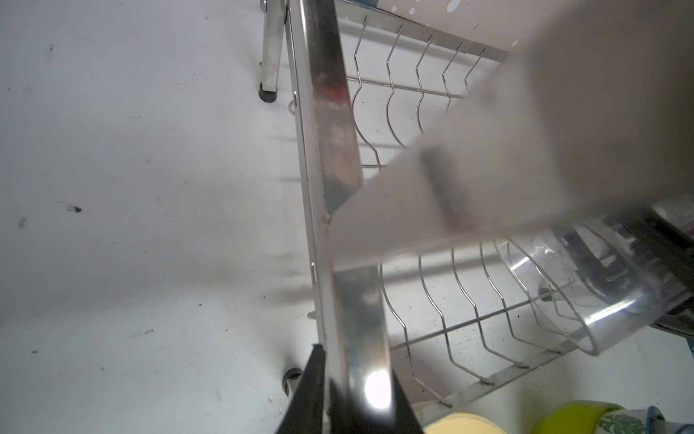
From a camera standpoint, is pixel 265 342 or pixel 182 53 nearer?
pixel 265 342

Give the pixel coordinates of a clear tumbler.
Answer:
(586, 300)

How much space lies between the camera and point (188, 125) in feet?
0.62

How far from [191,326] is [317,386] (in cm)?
14.1

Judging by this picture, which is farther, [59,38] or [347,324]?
[59,38]

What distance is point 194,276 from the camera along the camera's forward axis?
16.9 cm

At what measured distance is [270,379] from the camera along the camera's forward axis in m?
0.17

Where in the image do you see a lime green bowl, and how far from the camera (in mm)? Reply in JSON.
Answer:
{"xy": [575, 413], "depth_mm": 209}

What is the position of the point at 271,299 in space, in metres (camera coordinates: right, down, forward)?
(-0.056, 0.062, 0.184)

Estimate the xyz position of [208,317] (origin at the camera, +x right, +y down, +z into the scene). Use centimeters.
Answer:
(-9.4, 6.7, 16.7)

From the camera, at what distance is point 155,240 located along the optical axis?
0.17 m

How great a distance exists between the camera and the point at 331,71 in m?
0.08

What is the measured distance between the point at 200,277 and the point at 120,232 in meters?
0.06

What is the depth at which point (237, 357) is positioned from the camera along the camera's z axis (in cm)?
16.7

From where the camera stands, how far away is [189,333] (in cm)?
16.1

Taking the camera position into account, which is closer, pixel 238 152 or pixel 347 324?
pixel 347 324

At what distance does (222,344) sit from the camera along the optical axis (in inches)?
6.54

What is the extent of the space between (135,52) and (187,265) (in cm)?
16.0

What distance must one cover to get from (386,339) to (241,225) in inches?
6.09
